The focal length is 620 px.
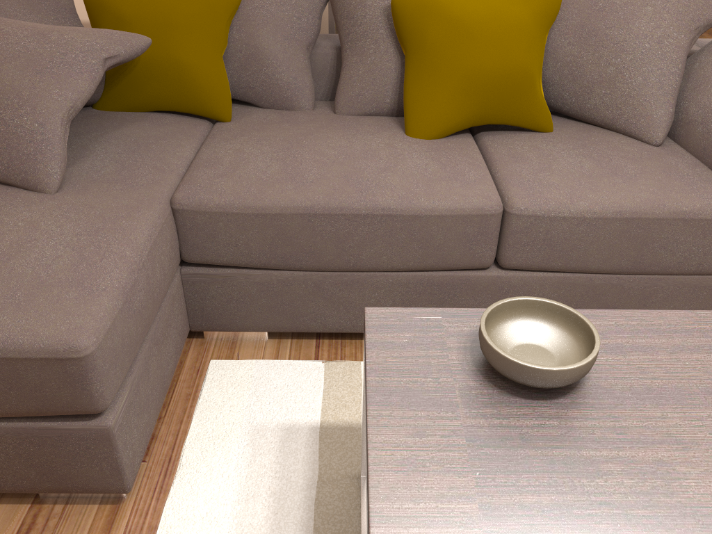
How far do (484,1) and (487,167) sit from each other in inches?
23.8

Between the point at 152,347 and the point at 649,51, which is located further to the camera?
the point at 649,51

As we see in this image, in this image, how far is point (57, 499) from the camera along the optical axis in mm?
1577

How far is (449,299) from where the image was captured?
200cm

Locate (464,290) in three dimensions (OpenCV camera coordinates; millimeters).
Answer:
(347, 75, 1978)

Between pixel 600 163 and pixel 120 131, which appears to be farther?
pixel 120 131

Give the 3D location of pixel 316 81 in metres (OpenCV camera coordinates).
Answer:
(-0.17, -0.78, 2.60)

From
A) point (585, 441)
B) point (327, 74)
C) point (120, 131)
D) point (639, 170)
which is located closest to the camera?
point (585, 441)

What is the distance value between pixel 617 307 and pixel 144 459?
4.99ft

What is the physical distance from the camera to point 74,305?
1373 mm

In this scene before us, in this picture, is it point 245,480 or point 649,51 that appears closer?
point 245,480

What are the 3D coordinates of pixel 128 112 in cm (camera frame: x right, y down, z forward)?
(-87, -59, 235)

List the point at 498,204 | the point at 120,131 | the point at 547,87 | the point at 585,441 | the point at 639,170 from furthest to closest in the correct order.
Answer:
the point at 547,87 → the point at 120,131 → the point at 639,170 → the point at 498,204 → the point at 585,441

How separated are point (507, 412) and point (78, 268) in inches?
40.8

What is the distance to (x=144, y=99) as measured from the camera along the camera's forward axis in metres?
2.33

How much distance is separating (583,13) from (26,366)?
208 centimetres

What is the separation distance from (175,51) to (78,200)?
0.82 m

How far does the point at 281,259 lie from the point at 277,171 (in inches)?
11.0

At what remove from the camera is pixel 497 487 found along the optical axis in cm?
96

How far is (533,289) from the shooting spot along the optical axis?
198 cm

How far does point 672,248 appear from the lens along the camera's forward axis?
74.1 inches

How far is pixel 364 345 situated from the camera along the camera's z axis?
1.30 metres

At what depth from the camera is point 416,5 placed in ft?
7.02
